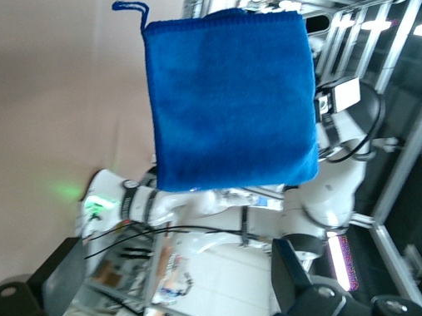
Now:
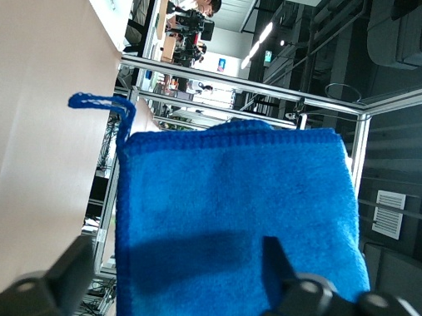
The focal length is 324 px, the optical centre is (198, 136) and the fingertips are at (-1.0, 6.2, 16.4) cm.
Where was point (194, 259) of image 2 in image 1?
[192, 97]
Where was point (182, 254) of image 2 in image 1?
[185, 94]
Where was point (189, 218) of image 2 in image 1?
[188, 73]
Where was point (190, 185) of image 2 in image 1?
[187, 53]
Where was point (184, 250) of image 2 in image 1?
[186, 92]
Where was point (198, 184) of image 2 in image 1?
[192, 52]
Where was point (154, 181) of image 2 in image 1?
[165, 51]
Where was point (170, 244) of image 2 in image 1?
[178, 88]
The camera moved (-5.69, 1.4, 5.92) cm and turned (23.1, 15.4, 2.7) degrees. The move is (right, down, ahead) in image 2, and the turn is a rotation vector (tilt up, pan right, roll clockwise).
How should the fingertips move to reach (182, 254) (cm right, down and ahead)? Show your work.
Match in image 1: (185, 94)
Lens distortion: small
With the camera's turn undone = (185, 94) rotated by (-23.1, -15.4, -2.7) degrees = (93, 232)
Shift in x = 93 - 182 = -89 px
Pixels from centre = 93 - 198 = -105 px
Depth = (focal length · move right - pixels from centre · move ahead) / shift = (324 · (-5.69) - (-105) · 5.92) / (-89) = (-1843.56 - (-621.6)) / (-89) = -1221.96 / (-89) = 13.7 cm
Right of the camera = (x - centre x) · depth / focal length = (182 - 198) · 13.7 / 324 = -0.7 cm
Down from the camera = (y - centre y) · depth / focal length = (254 - 136) · 13.7 / 324 = 5.0 cm
Offset = (right, down, depth) - fingertips = (-0.7, 5.0, 13.7) - (-1.0, 6.2, 16.4) = (0.3, -1.2, -2.7) cm
Between the fingers? maybe
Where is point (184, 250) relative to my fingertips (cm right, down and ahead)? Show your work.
Match in image 1: (186, 92)
Lens distortion: small
With the camera's turn undone = (186, 92) rotated by (-23.1, -15.4, -2.7) degrees = (94, 230)
Shift in x = 94 - 184 = -90 px
Pixels from centre = 94 - 198 = -104 px
Depth = (focal length · move right - pixels from centre · move ahead) / shift = (324 · (-5.69) - (-104) · 5.92) / (-90) = (-1843.56 - (-615.68)) / (-90) = -1227.88 / (-90) = 13.6 cm
Right of the camera = (x - centre x) · depth / focal length = (184 - 198) · 13.6 / 324 = -0.6 cm
Down from the camera = (y - centre y) · depth / focal length = (250 - 136) · 13.6 / 324 = 4.8 cm
Offset = (right, down, depth) - fingertips = (-0.6, 4.8, 13.6) - (-1.0, 6.2, 16.4) = (0.4, -1.4, -2.8) cm
Between the fingers? maybe
